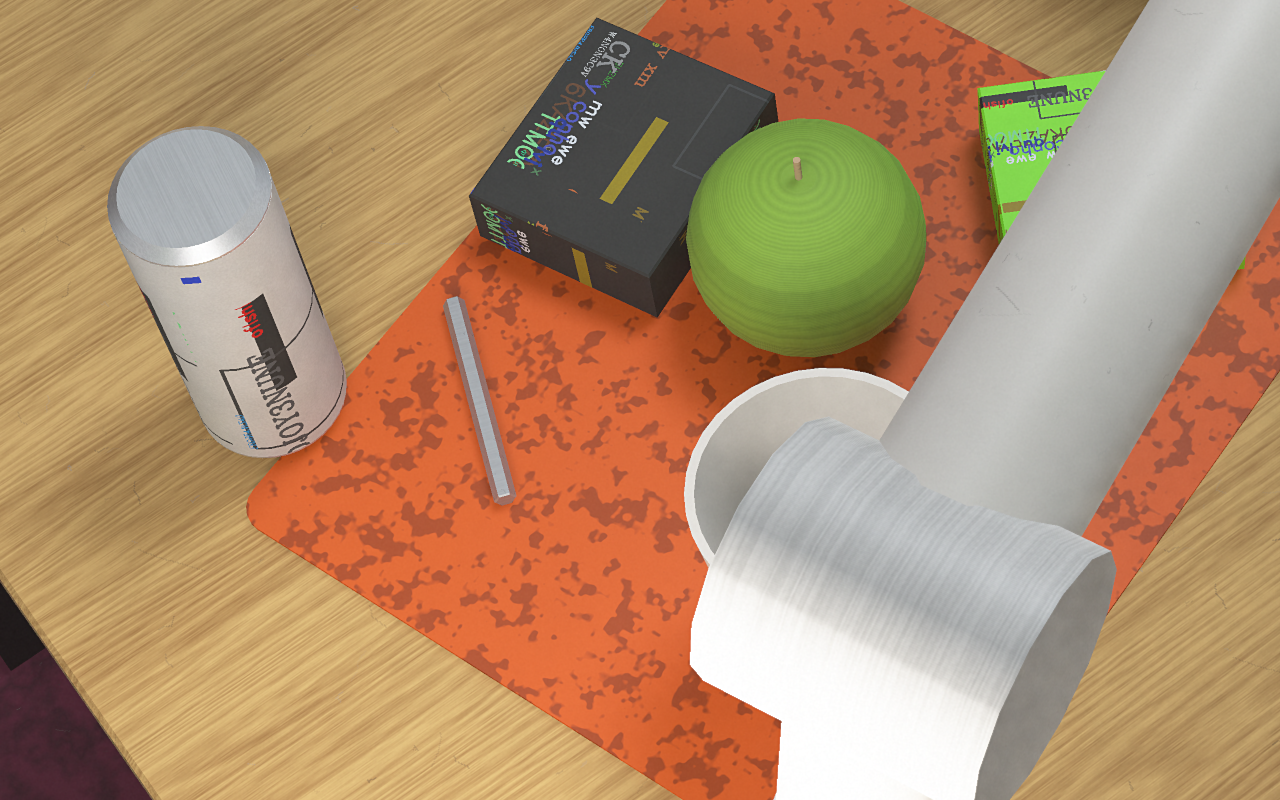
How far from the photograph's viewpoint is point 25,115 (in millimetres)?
1203

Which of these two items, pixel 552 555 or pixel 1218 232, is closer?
pixel 1218 232

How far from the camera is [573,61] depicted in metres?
1.150

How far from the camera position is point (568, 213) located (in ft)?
3.667

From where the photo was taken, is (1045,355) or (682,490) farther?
(682,490)

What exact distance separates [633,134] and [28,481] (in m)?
0.246

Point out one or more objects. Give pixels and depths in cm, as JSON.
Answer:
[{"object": "can", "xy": [228, 289], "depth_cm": 101.7}]

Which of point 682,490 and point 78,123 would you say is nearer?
point 682,490

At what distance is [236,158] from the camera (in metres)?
1.015

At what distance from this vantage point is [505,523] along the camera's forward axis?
1091 millimetres

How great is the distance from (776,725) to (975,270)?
0.185 meters

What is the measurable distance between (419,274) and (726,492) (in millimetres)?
195

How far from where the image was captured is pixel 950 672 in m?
0.590

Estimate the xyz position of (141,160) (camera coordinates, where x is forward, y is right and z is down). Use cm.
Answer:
(101.8, -15.9, -7.6)

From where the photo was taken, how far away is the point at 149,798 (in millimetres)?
1845

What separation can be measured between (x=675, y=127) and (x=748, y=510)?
0.537 m

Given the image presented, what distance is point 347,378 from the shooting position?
1127mm

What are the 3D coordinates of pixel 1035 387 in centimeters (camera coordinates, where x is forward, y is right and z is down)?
(61.6, 7.6, -0.2)
